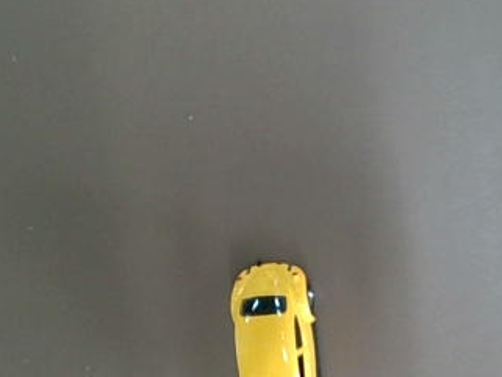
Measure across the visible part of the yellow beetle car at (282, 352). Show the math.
Actual size ≈ 4.6 cm
Edges: (236, 358), (315, 348)
Size in pixels = √((315 − 236)² + (358 − 348)²) = 80 px
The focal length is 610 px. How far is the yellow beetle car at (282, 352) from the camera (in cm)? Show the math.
Depth = focal length × actual size / size in pixels = 610 × 4.6 / 80 = 35.1 cm
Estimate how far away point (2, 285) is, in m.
0.387
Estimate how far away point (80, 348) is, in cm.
38.6
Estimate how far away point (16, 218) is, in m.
0.380
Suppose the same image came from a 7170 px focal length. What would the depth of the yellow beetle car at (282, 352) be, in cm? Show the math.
Depth = focal length × actual size / size in pixels = 7170 × 4.6 / 80 = 412.3 cm
